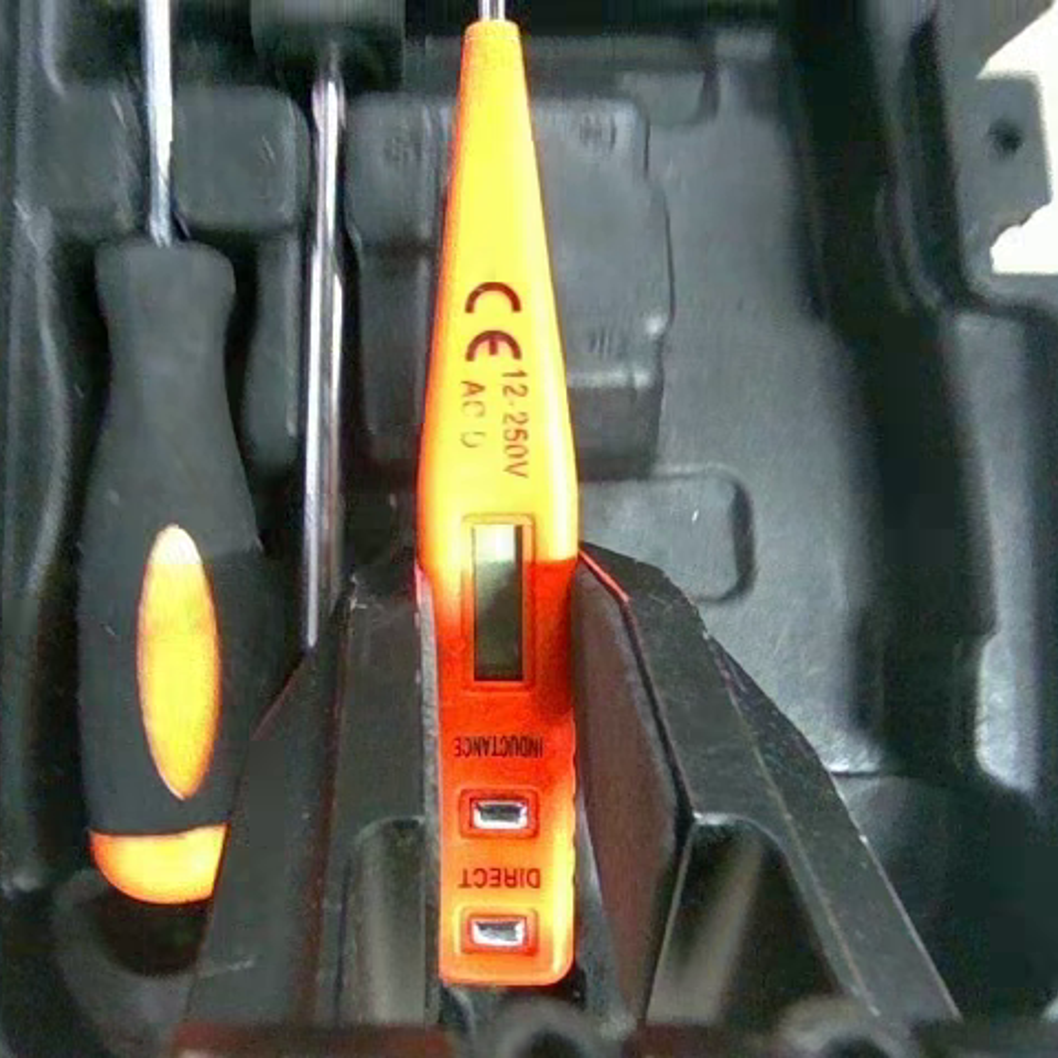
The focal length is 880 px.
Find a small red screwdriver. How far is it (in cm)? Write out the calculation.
Location: (492, 505)
Opposite edges: (417, 493), (578, 493)
Span in pixels = 578 - 417 = 161 px
Real span ≈ 1.6 cm
Depth = focal length * real span / span in pixels = 880 * 1.6 / 161 = 8.7 cm
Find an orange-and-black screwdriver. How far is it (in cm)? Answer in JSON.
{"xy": [159, 664], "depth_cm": 10.0}
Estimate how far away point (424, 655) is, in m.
0.08
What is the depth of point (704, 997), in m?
0.06
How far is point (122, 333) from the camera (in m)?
0.11
